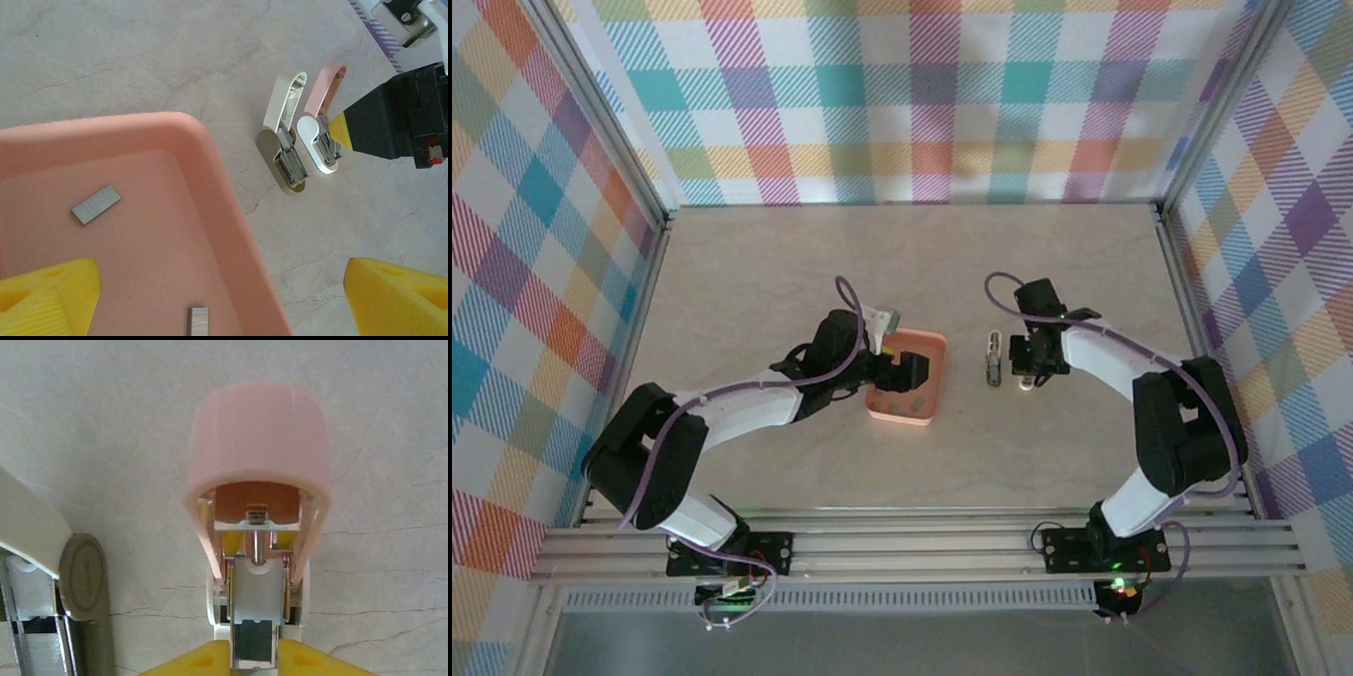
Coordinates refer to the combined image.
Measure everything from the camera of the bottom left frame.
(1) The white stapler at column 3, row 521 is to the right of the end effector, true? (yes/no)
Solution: no
